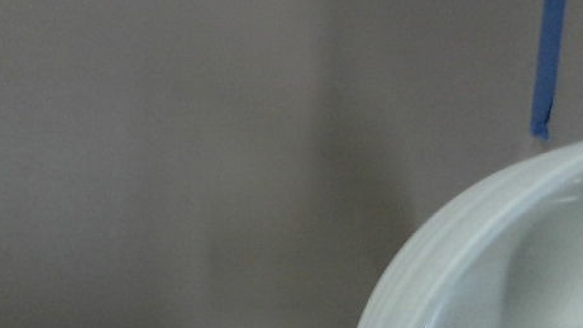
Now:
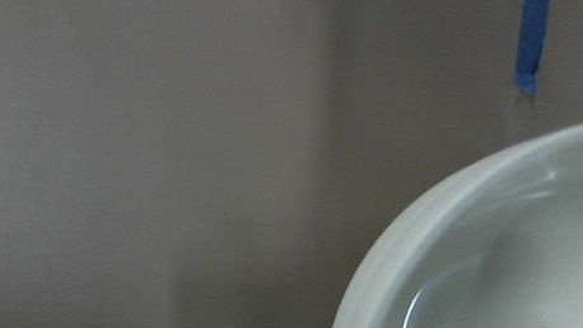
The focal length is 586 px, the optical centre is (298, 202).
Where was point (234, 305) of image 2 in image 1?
[301, 321]
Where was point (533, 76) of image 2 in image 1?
[545, 124]
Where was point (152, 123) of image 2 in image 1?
[235, 173]
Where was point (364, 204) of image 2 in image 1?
[407, 234]
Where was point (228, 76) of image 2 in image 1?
[296, 133]
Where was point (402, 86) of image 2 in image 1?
[437, 136]
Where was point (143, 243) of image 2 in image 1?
[228, 271]
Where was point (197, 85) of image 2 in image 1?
[272, 141]
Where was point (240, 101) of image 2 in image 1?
[306, 153]
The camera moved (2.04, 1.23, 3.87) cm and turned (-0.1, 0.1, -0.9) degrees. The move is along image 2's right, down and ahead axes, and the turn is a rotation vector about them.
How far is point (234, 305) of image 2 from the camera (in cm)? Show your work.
In image 1: (301, 321)
Lens distortion: small
Without the rotation = (301, 321) rotated by (0.1, -0.1, 0.9) degrees = (298, 320)
Shift in x = 298 − 234 = 64 px
Pixels from centre = 298 − 298 = 0 px
Depth = (focal length × move right − pixels from centre × move ahead) ÷ shift = (586 × 2.04 − 0 × 3.87) ÷ 64 = (1195.44 − 0) ÷ 64 = 1195.44 ÷ 64 = 18.7 cm
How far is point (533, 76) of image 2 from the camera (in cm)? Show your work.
In image 1: (545, 124)
Lens distortion: small
Without the rotation = (545, 124) rotated by (0.1, -0.1, 0.9) degrees = (545, 127)
Shift in y = 127 − 76 = 51 px
Pixels from centre = 127 − 202 = -75 px
Depth = (focal length × move down − pixels from centre × move ahead) ÷ shift = (586 × 1.23 − (-75) × 3.87) ÷ 51 = (720.78 − (-290.25)) ÷ 51 = 1011.03 ÷ 51 = 19.8 cm
